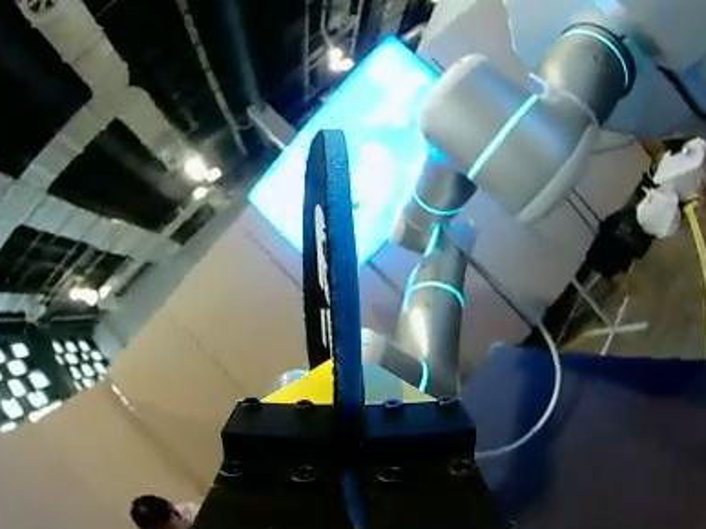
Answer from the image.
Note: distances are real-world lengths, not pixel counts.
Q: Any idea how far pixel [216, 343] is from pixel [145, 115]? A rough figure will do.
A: 15ft.
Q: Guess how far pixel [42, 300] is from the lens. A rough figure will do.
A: 21ft.
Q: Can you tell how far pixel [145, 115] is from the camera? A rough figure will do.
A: 17ft.
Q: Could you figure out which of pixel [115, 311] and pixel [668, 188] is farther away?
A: Pixel [115, 311].
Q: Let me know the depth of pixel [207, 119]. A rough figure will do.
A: 21ft.
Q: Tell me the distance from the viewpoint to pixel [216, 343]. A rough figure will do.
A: 7ft.
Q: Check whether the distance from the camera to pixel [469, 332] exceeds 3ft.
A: Yes.
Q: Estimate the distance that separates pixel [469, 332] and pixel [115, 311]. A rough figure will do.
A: 29ft.
